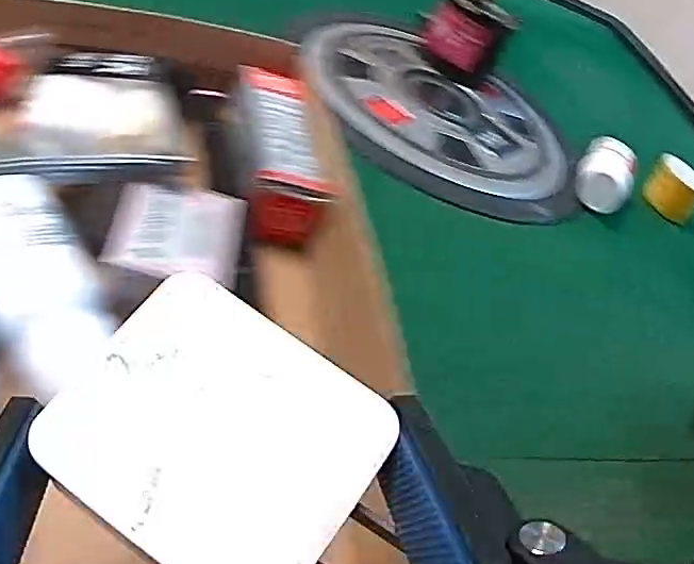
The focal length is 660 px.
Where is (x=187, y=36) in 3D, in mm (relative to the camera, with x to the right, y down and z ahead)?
(-73, -117, 290)

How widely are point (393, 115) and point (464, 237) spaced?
0.098 metres

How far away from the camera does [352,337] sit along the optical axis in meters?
0.221

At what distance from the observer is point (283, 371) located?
0.341 feet

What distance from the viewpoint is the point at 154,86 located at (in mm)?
221

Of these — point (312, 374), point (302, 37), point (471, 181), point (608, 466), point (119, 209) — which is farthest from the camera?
point (302, 37)

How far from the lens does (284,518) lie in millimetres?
91

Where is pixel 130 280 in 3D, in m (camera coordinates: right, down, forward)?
(-0.060, 0.000, 0.176)

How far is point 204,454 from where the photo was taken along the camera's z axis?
0.093 metres

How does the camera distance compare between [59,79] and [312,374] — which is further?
[59,79]

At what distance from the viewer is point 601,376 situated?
0.974 feet

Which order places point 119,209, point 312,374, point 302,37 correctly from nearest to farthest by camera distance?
point 312,374 → point 119,209 → point 302,37

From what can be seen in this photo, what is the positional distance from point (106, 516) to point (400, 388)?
4.65 inches

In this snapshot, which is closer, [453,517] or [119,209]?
[453,517]

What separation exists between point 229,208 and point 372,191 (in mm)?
126

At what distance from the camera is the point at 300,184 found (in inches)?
9.77

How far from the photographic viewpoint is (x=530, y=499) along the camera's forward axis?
0.232m

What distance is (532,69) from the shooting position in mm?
552

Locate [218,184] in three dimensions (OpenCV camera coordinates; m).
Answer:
(-0.051, -0.039, 0.254)

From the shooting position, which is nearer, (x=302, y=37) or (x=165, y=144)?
(x=165, y=144)

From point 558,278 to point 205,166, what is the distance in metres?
0.192

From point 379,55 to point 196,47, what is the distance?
176mm

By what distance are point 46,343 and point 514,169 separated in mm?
313
